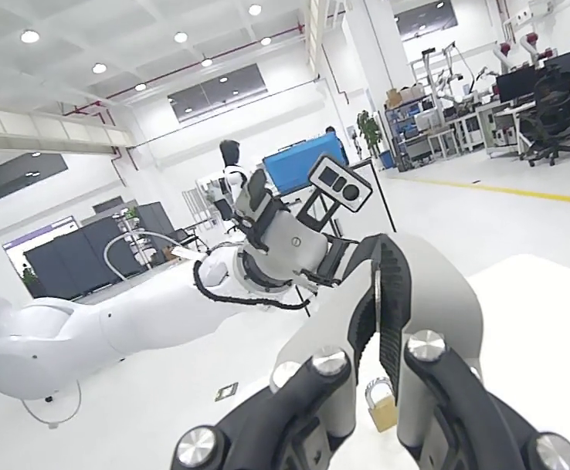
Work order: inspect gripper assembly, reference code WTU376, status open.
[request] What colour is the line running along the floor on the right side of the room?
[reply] The line on the floor is yellow.
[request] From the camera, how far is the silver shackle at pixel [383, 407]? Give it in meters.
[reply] about 0.40 m
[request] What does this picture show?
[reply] A robot gripper in the foreground of a bright, white-walled lab, with a small padlock near its jaws, a white robot arm to the left, and workbenches and equipment in the background.
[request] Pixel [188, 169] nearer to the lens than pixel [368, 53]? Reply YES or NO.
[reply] NO
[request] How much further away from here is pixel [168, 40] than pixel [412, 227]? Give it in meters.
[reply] about 2.08 m
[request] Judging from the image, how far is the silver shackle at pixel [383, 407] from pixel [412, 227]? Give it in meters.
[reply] about 3.61 m
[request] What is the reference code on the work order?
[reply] WTU376
